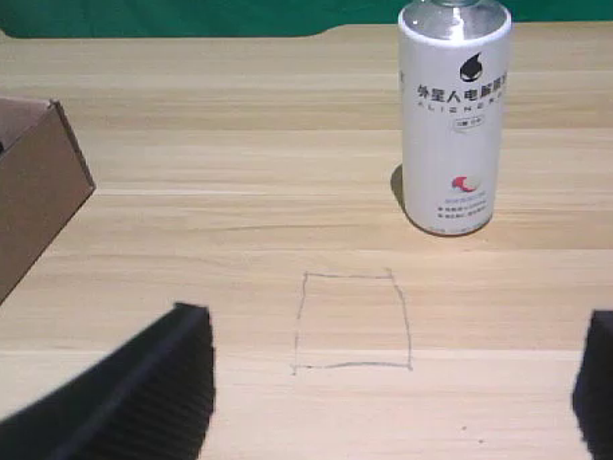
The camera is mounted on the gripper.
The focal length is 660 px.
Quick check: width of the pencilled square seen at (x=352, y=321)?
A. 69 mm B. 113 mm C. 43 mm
A

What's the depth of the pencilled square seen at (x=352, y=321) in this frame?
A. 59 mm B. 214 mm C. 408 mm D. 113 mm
C

